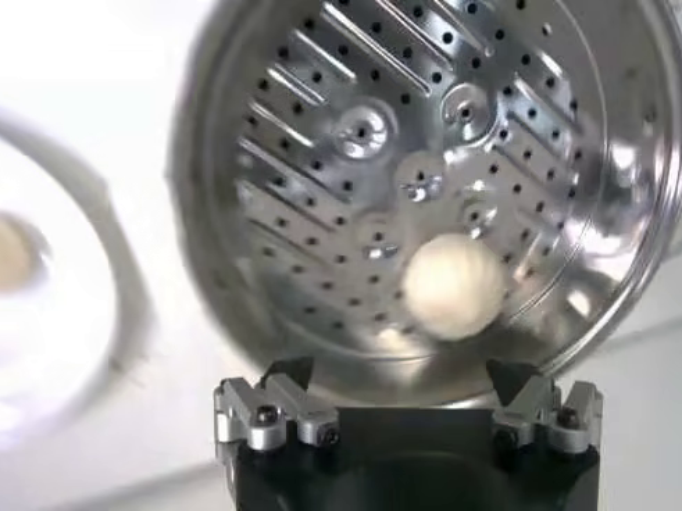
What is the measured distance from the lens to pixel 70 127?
414mm

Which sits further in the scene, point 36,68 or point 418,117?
point 36,68

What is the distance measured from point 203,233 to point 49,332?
0.944 ft

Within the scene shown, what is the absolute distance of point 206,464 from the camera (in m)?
0.537

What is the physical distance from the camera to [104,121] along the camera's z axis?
41.6 cm

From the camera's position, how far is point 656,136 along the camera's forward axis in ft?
0.885

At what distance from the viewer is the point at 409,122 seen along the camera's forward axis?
30.0 centimetres

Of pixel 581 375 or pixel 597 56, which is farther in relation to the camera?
pixel 581 375

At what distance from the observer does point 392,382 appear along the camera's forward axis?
0.322 m

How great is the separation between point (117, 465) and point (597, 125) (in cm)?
58.1

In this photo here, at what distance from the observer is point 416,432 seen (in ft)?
0.493

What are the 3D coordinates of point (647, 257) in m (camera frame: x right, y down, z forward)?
(0.193, 0.001, 0.268)

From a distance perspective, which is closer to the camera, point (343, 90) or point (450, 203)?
point (343, 90)

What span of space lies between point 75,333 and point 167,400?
0.384 feet

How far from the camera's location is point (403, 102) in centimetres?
29.5

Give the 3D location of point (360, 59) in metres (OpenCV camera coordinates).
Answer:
(0.013, -0.123, 0.284)

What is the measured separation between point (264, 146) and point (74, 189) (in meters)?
0.232

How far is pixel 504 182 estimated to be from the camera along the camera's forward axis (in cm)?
32.0

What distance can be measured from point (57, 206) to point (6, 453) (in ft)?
0.922

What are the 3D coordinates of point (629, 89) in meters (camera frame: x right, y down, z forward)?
(0.188, -0.108, 0.279)

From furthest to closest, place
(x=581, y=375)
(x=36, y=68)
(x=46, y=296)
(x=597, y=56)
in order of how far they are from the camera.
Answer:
(x=581, y=375), (x=46, y=296), (x=36, y=68), (x=597, y=56)

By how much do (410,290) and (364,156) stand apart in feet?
0.323

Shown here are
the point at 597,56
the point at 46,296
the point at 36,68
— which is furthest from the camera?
the point at 46,296
